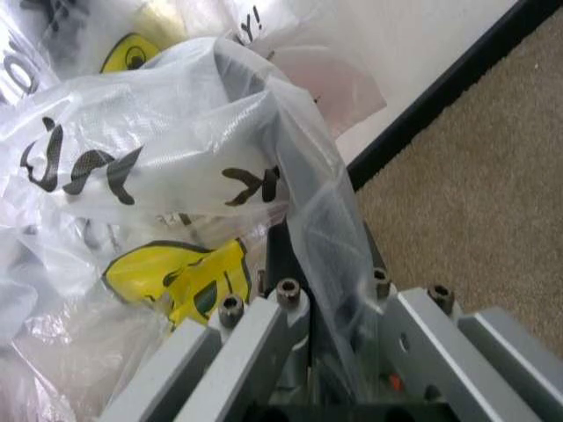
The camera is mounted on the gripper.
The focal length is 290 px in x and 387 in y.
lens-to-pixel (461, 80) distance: 43.9 centimetres
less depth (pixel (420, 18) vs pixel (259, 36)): Pixel (259, 36)
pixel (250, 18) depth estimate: 23.9 centimetres
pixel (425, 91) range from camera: 44.4 centimetres
